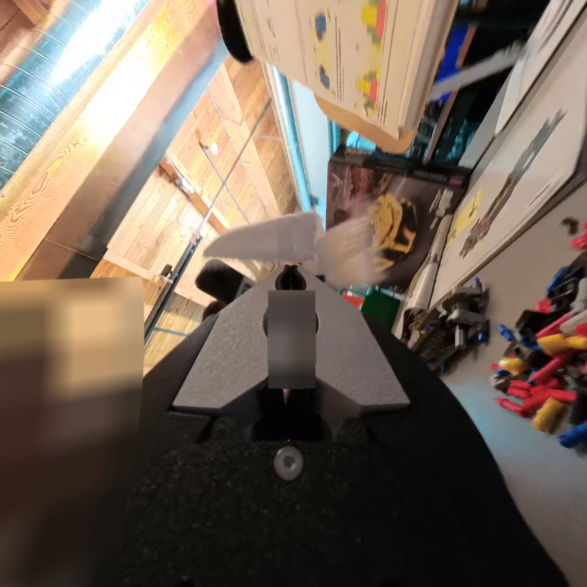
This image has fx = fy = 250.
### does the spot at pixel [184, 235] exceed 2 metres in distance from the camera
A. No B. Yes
B.

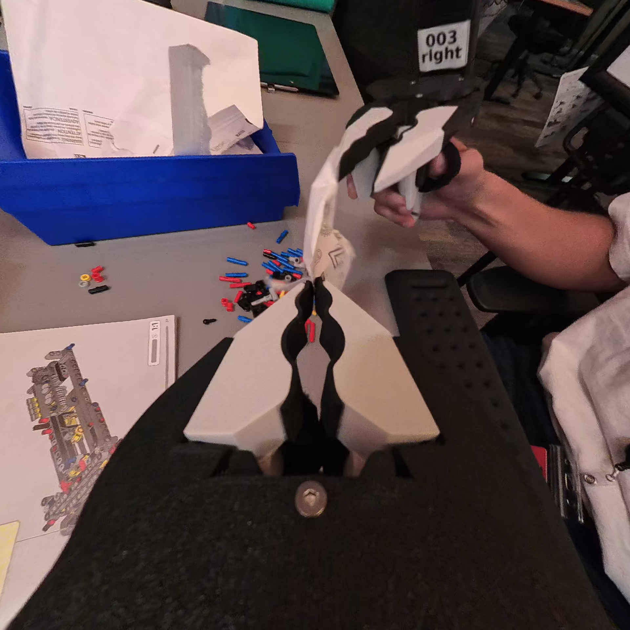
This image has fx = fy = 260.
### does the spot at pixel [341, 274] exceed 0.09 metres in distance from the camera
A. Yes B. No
A.

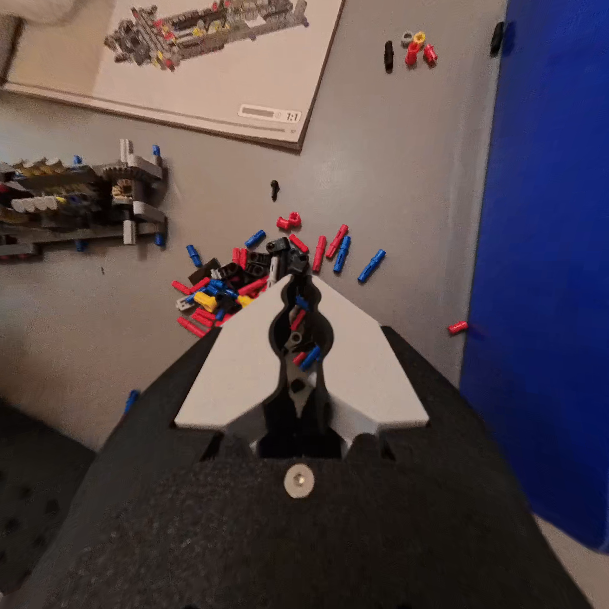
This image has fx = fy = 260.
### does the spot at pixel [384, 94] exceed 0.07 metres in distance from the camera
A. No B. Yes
B.

